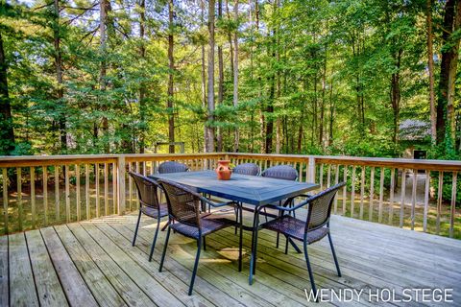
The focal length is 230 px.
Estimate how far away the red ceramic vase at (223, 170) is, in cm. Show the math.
Opposite edges: (223, 159), (223, 180)
Actual size ≈ 25.0 cm
Size in pixels = 180 - 159 = 21 px
Distance from the camera = focal length · actual size / size in pixels = 230 · 25.0 / 21 = 273.8 cm
